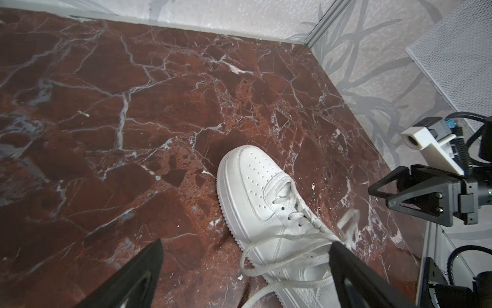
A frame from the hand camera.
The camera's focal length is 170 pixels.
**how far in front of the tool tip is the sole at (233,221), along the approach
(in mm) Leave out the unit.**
105

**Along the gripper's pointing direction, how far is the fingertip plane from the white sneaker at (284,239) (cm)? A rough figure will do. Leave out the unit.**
8

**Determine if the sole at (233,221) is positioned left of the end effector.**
yes

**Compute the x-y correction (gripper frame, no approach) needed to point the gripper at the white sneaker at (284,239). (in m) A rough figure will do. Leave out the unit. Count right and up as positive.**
(0.05, -0.09)

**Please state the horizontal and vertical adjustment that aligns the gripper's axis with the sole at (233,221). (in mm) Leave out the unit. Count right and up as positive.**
(-14, -90)

